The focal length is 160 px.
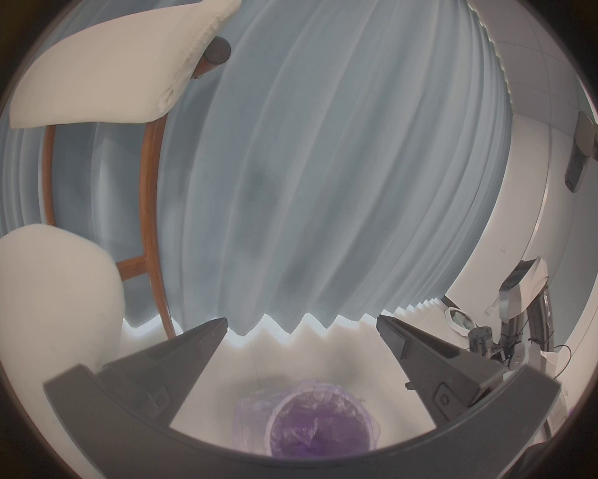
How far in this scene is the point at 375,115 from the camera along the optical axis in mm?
344

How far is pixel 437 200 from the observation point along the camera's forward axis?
563 millimetres

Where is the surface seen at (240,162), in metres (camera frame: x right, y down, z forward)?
(-0.127, -0.168, 0.315)

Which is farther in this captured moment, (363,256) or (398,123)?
(363,256)

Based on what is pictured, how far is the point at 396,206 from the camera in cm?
50.6

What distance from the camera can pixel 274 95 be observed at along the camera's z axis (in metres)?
0.262

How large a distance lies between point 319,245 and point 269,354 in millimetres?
452

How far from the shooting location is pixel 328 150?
0.367 metres

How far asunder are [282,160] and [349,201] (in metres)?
0.226

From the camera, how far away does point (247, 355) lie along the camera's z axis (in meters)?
0.491

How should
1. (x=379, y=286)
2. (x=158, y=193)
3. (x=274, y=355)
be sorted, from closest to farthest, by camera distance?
(x=158, y=193), (x=274, y=355), (x=379, y=286)

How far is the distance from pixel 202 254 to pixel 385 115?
0.592 m

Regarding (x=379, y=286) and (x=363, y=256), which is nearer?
(x=363, y=256)

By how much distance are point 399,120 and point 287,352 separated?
0.891 meters

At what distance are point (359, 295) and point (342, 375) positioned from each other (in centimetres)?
36.1

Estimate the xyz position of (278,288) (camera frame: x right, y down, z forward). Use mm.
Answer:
(-77, 178, 575)

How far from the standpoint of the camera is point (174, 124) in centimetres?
22.5

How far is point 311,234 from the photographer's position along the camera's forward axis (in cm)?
50.2

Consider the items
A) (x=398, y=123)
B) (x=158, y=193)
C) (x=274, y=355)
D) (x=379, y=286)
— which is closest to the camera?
(x=158, y=193)

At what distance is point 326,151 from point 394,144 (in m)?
0.200

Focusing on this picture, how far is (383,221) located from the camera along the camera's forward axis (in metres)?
0.536

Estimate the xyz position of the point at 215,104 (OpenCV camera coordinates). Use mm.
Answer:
(-145, -233, 206)

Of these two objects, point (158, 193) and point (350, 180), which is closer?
point (158, 193)
